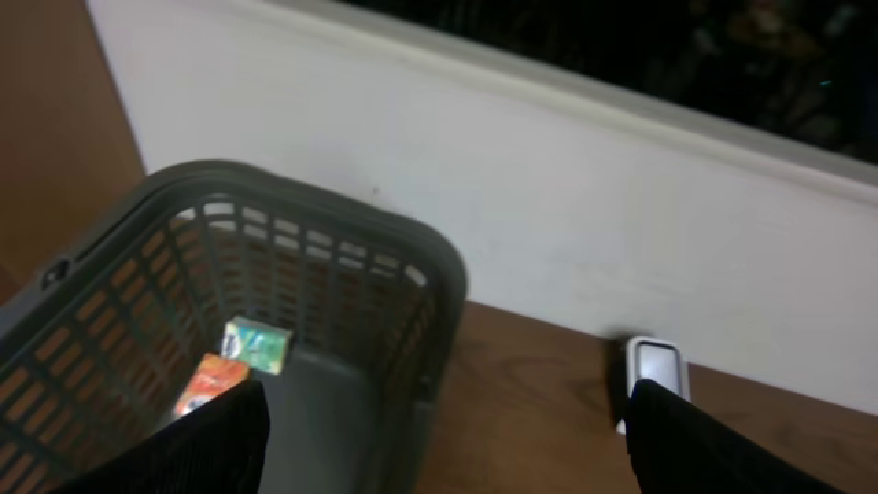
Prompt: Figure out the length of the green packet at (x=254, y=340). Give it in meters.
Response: 0.076 m.

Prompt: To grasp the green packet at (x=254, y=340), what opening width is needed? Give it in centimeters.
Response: I'd estimate 5.1 cm.

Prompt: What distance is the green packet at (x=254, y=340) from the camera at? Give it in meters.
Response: Roughly 0.528 m from the viewpoint.

